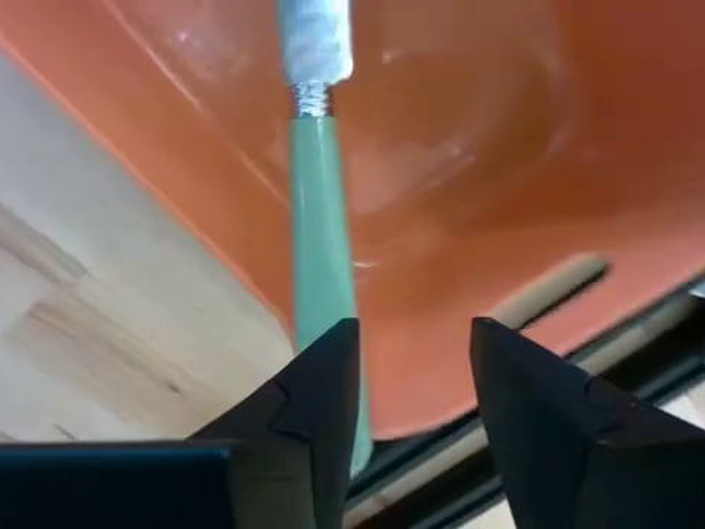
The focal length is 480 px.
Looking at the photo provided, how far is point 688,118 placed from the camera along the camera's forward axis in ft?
0.43

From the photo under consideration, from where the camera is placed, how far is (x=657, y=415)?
0.06 meters

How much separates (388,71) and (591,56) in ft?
0.23

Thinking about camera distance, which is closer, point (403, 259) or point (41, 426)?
point (403, 259)

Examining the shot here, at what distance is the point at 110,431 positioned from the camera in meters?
0.23

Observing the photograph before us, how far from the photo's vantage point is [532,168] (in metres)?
0.18

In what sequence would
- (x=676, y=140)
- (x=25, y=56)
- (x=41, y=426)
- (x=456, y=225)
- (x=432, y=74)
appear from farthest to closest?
1. (x=41, y=426)
2. (x=456, y=225)
3. (x=432, y=74)
4. (x=676, y=140)
5. (x=25, y=56)

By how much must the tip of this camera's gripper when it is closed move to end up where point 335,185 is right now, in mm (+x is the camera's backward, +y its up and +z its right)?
(-17, 39, -21)

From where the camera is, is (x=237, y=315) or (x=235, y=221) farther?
(x=237, y=315)

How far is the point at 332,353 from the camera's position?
0.09m

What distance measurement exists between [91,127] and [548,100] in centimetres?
14.7

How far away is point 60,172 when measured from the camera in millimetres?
179

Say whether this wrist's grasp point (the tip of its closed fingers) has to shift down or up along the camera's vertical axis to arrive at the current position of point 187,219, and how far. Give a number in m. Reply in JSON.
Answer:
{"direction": "up", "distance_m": 0.031}

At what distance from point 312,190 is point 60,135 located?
108mm

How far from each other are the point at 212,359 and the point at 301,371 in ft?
0.50

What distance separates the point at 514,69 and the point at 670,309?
13.9 centimetres

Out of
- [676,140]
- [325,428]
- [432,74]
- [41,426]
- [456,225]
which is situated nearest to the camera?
[325,428]

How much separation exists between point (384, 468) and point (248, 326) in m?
0.10

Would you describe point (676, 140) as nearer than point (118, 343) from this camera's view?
Yes

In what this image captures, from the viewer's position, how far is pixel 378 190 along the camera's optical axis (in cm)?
18.7

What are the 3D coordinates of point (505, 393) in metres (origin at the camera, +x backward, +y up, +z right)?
(-0.084, -0.023, 0.028)

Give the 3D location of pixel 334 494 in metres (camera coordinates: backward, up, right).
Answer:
(-0.075, -0.036, -0.003)

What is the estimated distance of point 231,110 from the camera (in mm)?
172

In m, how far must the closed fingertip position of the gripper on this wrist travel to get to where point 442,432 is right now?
0.15

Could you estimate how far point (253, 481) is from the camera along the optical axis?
0.04m

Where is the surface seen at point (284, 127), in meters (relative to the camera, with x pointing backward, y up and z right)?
(-0.175, 0.050, -0.025)

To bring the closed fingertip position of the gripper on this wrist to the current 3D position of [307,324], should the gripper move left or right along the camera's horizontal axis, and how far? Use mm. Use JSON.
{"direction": "left", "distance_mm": 29}
